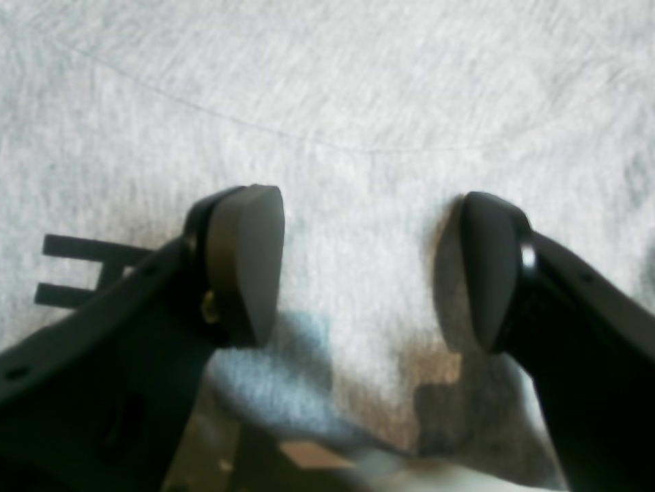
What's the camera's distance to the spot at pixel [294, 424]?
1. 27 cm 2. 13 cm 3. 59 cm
2. 13 cm
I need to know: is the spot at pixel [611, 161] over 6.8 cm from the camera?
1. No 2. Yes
2. Yes
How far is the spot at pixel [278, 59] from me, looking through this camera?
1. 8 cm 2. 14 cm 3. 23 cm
2. 14 cm
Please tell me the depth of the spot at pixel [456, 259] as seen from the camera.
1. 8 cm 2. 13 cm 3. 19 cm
2. 13 cm
